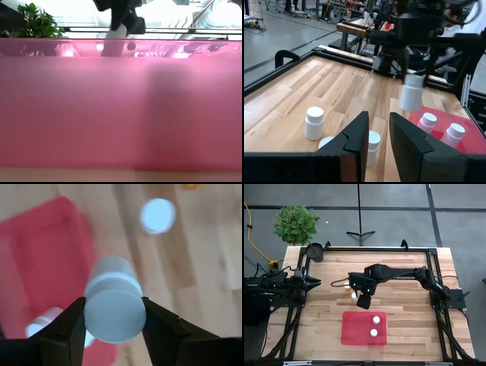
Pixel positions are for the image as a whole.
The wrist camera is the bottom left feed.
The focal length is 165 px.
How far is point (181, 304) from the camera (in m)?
0.268
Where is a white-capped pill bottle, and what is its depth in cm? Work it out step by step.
Position in the image: (114, 308)
Opposite edges: (86, 300), (142, 300)
Size in pixels = 142 − 86 = 56 px
True size ≈ 3.0 cm
Distance from the camera = focal length × true size / size in pixels = 165 × 3.0 / 56 = 8.8 cm
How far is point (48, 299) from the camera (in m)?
0.329
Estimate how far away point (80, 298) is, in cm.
10.3
